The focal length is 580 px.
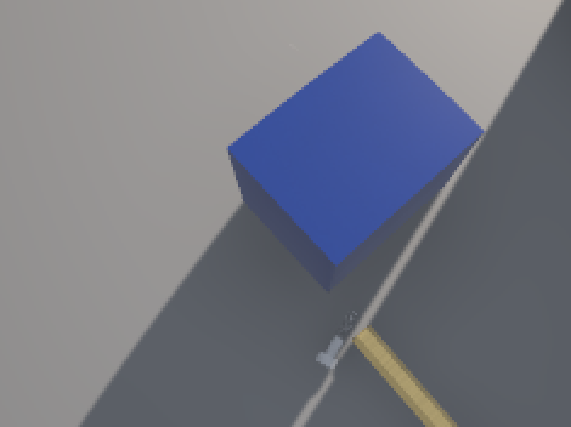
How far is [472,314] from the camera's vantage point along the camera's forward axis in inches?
6.35

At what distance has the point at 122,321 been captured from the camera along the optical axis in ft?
0.537

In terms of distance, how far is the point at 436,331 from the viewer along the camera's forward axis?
6.31 inches

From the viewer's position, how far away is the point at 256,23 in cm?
19.0

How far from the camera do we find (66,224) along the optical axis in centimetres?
17.2

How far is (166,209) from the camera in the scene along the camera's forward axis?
173mm

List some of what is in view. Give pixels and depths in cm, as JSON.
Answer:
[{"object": "bolt", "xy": [336, 343], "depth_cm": 15.6}, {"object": "block", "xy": [351, 158], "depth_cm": 13.1}]
